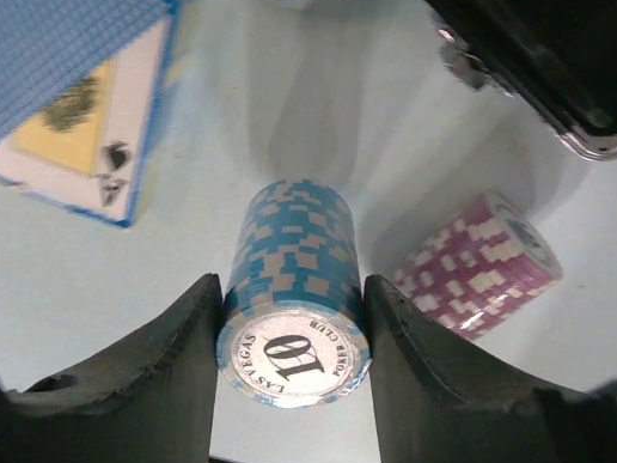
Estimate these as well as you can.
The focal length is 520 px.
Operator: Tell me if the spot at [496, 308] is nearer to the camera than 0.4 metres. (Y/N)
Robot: Y
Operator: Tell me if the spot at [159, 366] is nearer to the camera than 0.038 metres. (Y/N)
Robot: N
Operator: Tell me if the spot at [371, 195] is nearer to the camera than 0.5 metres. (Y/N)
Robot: Y
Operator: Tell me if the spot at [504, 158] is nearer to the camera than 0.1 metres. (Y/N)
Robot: N
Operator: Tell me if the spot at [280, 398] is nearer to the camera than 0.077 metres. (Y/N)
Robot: N
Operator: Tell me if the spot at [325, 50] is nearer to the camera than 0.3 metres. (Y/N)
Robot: Y
